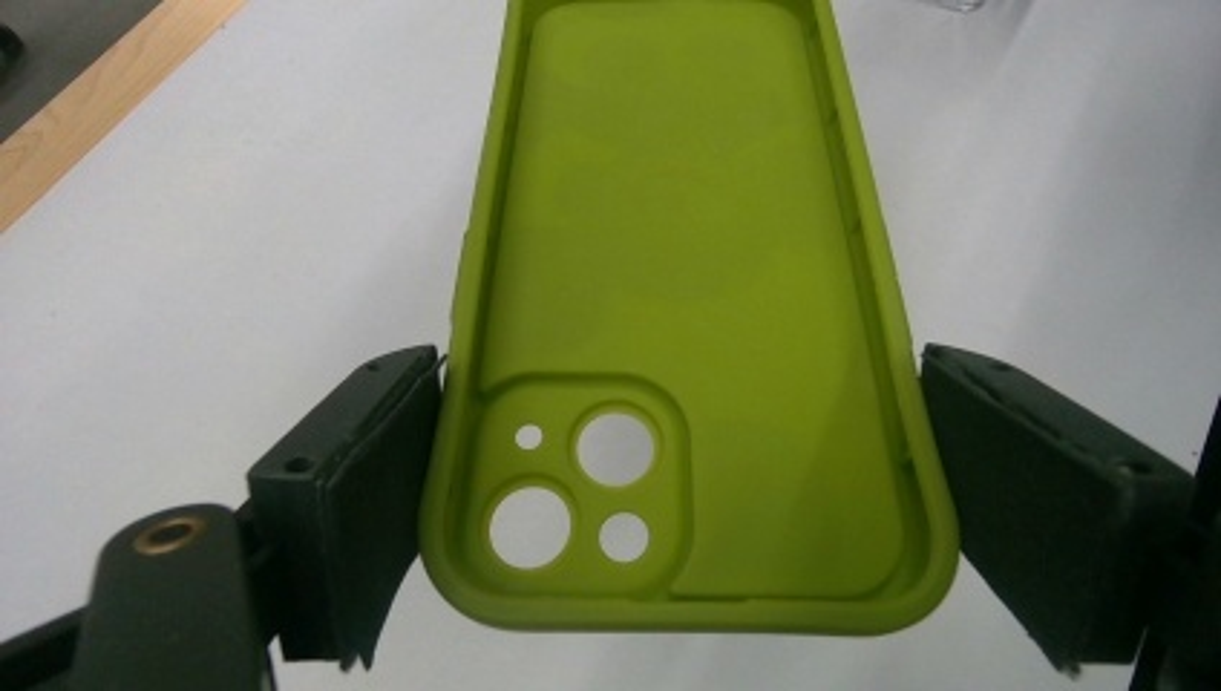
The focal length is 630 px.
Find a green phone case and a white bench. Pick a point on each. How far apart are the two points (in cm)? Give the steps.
Green phone case: pixel (692, 289), depth ≈ 10.3 cm
White bench: pixel (260, 217), depth ≈ 30.3 cm
Gap in the image plane ≈ 19.2 cm
Depth gap = 30.3 − 10.3 = 20.0 cm
Straight-line distance = √(gap in the image plane² + depth gap²) = √(19.2² + 20.0²) = 27.7 cm
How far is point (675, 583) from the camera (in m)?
0.080
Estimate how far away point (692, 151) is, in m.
0.124
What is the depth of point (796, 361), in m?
0.096
